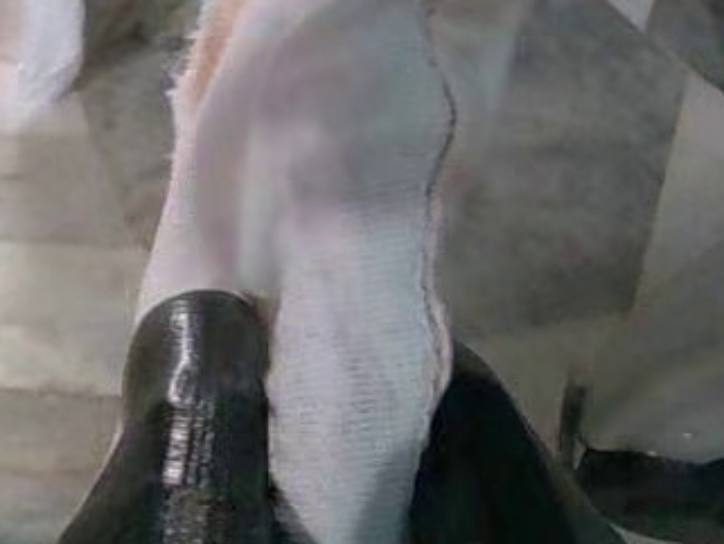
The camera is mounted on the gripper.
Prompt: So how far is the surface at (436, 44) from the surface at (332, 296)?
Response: about 3.3 centimetres

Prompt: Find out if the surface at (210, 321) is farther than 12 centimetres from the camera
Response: no

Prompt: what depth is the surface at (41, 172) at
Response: about 85.3 centimetres

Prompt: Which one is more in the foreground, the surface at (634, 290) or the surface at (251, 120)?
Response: the surface at (251, 120)

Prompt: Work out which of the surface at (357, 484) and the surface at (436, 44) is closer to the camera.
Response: the surface at (357, 484)

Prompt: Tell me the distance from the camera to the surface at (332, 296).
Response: about 7.4 centimetres

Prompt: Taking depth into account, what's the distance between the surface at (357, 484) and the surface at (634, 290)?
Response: about 88.7 centimetres

